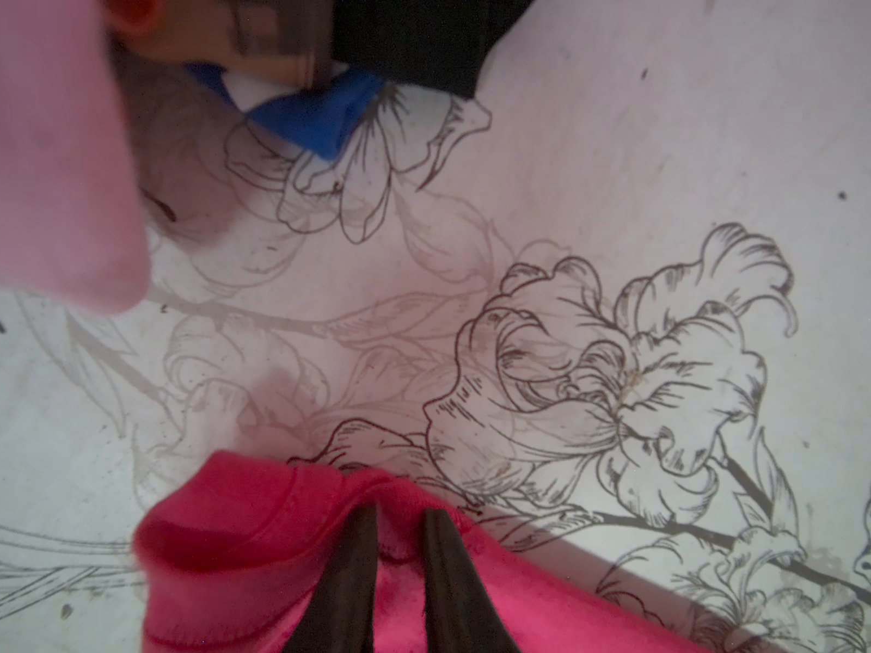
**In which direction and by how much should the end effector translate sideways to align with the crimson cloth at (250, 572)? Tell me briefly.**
Best guess: 0.032m left.

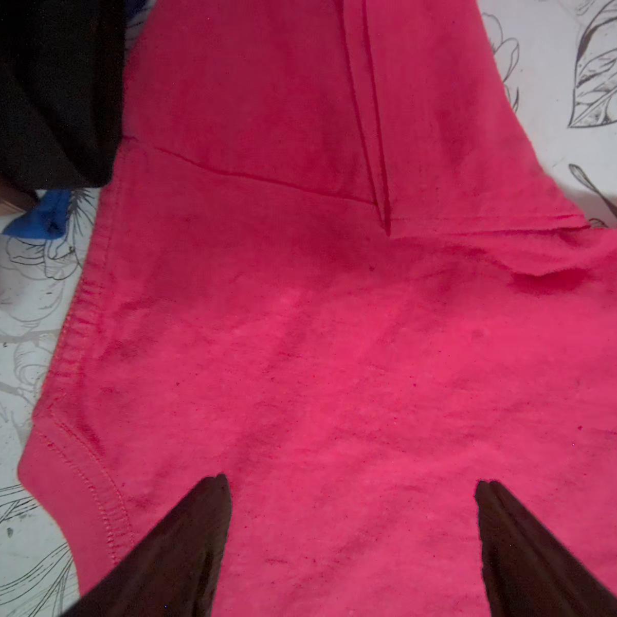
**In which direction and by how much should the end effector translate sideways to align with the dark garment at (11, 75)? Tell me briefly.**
Best guess: 0.110m left.

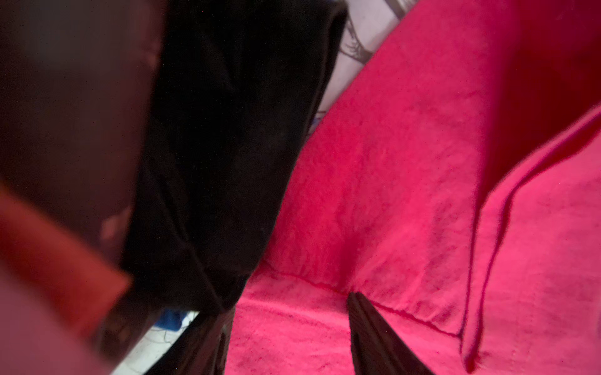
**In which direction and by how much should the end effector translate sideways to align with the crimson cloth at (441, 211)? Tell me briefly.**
Best guess: 0.067m right.

